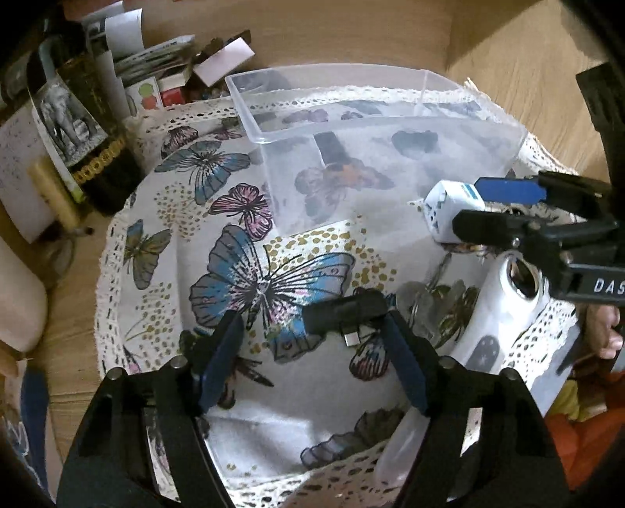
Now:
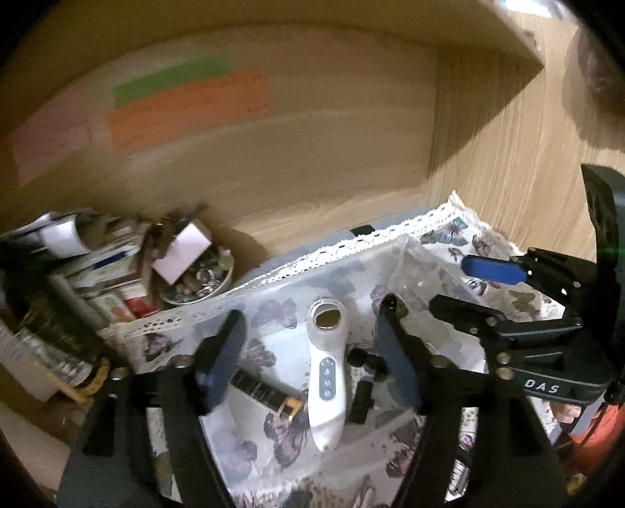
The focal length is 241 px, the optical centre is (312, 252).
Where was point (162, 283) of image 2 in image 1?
[199, 85]
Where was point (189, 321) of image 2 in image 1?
[220, 114]
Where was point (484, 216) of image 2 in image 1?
[496, 102]
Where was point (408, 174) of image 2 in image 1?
[427, 60]
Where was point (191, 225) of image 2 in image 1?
[240, 39]
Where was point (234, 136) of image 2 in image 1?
out of view
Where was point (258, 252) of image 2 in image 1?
hidden
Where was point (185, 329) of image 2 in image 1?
[214, 121]
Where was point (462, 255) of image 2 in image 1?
[477, 123]
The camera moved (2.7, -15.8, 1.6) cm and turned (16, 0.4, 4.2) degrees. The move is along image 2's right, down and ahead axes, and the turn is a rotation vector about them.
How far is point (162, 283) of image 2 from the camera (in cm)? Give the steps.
Same point in image 1: (199, 85)
Lens distortion: too large to triangulate
Estimated depth: about 24.4 cm
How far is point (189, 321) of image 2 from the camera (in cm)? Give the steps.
Same point in image 1: (220, 114)
Lens distortion: too large to triangulate
Estimated depth: about 24.5 cm
